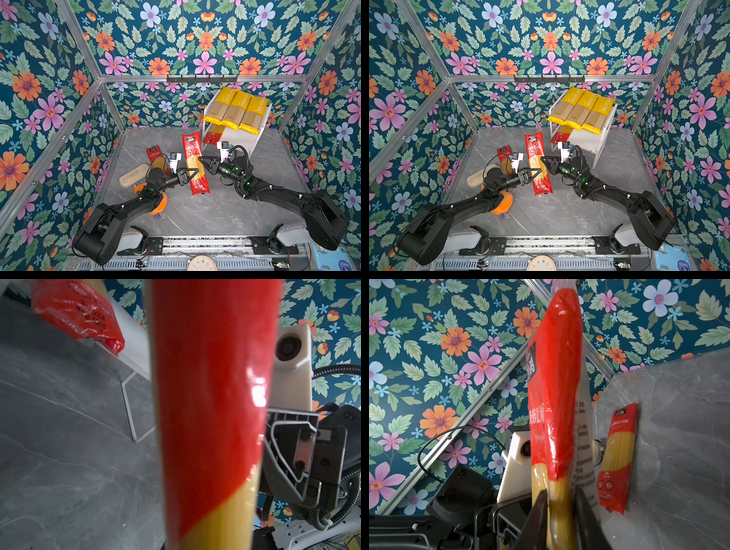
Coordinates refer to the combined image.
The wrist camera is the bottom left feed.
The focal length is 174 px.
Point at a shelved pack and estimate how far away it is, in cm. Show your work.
Location: (76, 312)
Endpoints: (34, 313), (114, 313)
Span in pixels = 114 − 34 = 80 px
Physical span ≈ 8.4 cm
Depth = focal length × physical span ÷ span in pixels = 174 × 8.4 ÷ 80 = 18.3 cm
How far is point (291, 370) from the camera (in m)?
0.16
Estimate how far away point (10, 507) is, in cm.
19.4
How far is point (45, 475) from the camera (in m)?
0.24
